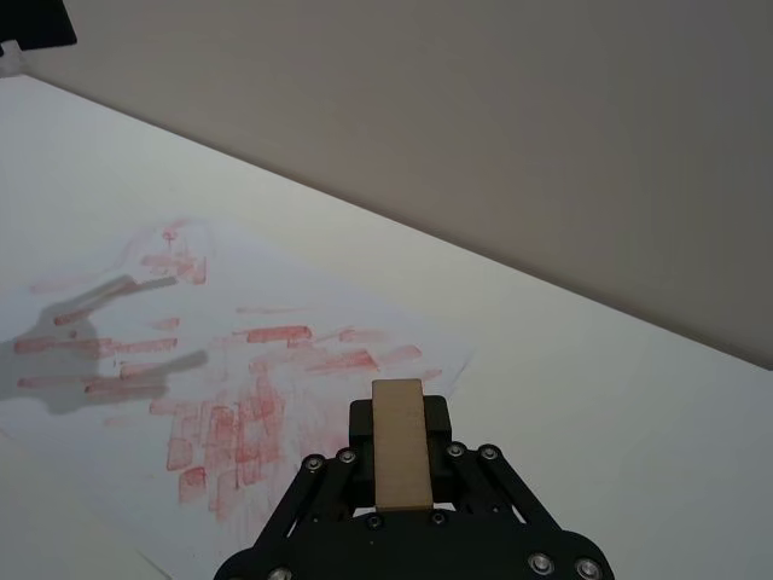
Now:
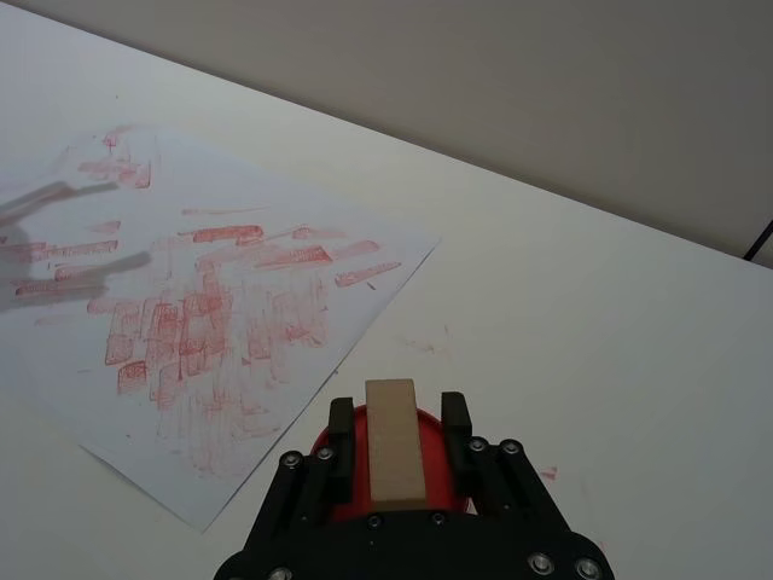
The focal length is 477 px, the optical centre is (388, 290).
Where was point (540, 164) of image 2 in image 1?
[571, 268]
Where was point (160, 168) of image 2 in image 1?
[215, 264]
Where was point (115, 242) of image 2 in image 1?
[174, 340]
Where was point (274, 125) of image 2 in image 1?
[319, 220]
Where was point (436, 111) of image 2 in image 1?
[472, 214]
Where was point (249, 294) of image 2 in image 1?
[300, 399]
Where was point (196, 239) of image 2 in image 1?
[249, 339]
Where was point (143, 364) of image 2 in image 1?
[202, 470]
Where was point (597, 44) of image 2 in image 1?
[626, 167]
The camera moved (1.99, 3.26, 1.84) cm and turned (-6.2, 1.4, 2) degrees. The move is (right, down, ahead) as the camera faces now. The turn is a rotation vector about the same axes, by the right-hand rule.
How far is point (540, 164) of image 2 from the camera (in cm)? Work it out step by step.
Same point in image 1: (571, 268)
Lens distortion: small
Corrected for the turn = (571, 268) rotated by (6.2, -1.4, -2) degrees = (558, 210)
Disparity in y = 210 - 164 = 46 px
Pixels from centre = 210 - 290 = -80 px
Depth = (focal length × move down - pixels from centre × move ahead) / disparity = (477 × 3.26 - (-80) × 1.84) / 46 = (1555.02 - (-147.2)) / 46 = 1702.22 / 46 = 37.0 cm
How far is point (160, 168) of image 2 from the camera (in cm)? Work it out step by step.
Same point in image 1: (215, 264)
Lens distortion: small
Corrected for the turn = (215, 264) rotated by (6.2, -1.4, -2) degrees = (198, 218)
Disparity in y = 218 - 168 = 50 px
Pixels from centre = 218 - 290 = -72 px
Depth = (focal length × move down - pixels from centre × move ahead) / disparity = (477 × 3.26 - (-72) × 1.84) / 50 = (1555.02 - (-132.48)) / 50 = 1687.5 / 50 = 33.8 cm
